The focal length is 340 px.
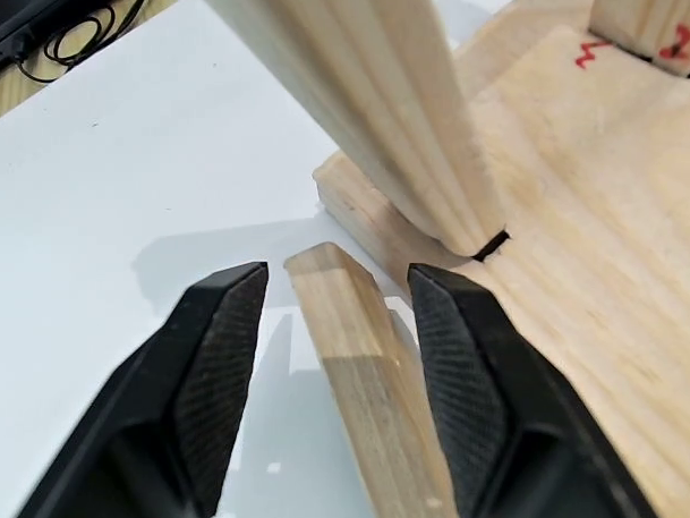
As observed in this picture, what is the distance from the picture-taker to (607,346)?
0.090 m

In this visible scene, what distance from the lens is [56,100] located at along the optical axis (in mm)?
245

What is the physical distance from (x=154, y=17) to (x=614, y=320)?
12.71 inches

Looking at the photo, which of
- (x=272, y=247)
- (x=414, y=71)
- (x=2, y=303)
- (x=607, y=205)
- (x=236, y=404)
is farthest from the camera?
(x=2, y=303)

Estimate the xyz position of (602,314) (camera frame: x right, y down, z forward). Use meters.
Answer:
(0.069, 0.015, 0.093)

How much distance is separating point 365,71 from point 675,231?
0.332ft

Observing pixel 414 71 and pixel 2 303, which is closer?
pixel 414 71

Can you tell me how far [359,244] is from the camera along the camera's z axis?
14.2 centimetres

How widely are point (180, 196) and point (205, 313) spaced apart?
134mm

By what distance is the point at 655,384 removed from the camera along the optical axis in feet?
0.279

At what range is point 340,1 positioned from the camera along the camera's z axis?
0.040 m

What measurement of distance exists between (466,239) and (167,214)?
0.499 ft

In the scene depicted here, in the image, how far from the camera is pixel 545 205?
0.106 meters

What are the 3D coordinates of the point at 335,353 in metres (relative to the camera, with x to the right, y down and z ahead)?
(-0.003, 0.029, 0.105)

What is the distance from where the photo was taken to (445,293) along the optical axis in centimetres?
7.7

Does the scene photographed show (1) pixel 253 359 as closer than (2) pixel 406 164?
No

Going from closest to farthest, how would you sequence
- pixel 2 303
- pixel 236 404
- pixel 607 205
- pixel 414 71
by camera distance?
pixel 414 71, pixel 236 404, pixel 607 205, pixel 2 303

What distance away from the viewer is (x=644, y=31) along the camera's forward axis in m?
0.110

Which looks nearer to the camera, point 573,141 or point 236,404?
point 236,404

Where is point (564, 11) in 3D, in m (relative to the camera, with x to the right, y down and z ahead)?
(0.081, -0.090, 0.128)

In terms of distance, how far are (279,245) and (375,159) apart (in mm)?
97

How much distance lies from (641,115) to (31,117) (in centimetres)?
35.6

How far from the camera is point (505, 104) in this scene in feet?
0.397
